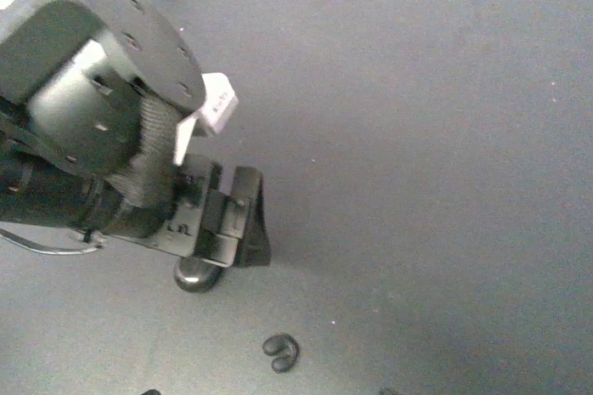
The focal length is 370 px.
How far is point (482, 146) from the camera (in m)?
0.337
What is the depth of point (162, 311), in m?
0.327
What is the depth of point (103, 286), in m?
0.357
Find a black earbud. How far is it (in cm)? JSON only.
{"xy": [280, 346], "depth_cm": 28.0}
